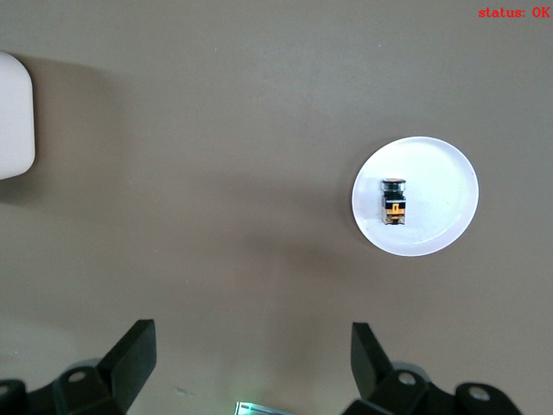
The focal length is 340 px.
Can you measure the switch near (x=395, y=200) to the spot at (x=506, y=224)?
18.9 centimetres

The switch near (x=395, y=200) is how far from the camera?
48.8 centimetres

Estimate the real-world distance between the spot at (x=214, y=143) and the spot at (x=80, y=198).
26.7 centimetres

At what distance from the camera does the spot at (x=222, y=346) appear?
62.7 centimetres

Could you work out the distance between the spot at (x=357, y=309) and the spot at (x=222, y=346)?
26.1 centimetres

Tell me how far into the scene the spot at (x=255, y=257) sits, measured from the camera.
57.6 centimetres

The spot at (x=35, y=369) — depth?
69.5 centimetres

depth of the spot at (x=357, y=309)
57.7 centimetres

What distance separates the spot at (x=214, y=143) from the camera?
53.8 centimetres

